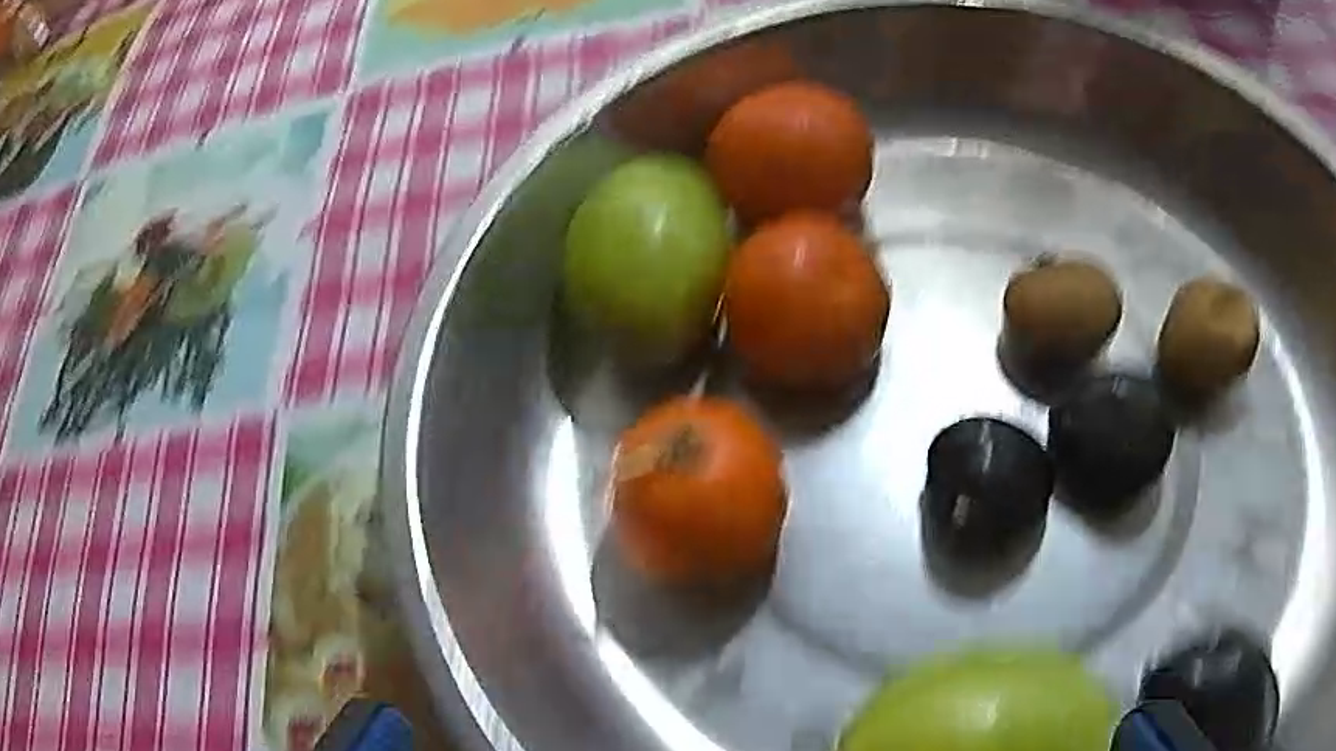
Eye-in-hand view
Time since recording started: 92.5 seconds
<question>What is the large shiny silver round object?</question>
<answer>A metal plate</answer>
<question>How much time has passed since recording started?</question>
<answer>92.5 seconds</answer>
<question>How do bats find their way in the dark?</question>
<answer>Many bats make high-pitched calls and listen for the echoes.</answer>
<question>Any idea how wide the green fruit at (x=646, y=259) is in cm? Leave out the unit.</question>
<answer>3.8</answer>
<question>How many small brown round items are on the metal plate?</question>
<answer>Two</answer>
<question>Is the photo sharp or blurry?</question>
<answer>Blurry</answer>
